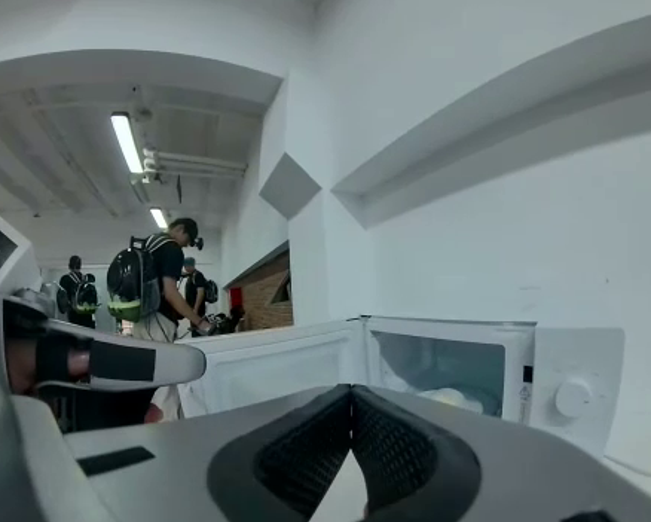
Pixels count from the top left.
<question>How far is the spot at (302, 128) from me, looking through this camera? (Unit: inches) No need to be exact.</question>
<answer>About 35 in from the camera.</answer>
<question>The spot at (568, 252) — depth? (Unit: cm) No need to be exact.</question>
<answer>32 cm or so.</answer>
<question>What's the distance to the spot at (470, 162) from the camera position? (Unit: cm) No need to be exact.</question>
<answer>Roughly 53 cm.</answer>
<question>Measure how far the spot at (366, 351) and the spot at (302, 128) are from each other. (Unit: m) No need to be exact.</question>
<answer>Somewhere around 0.90 m.</answer>
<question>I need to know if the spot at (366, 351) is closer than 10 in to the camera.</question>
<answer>no</answer>
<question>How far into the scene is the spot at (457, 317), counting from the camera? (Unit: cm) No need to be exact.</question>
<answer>Somewhere near 57 cm.</answer>
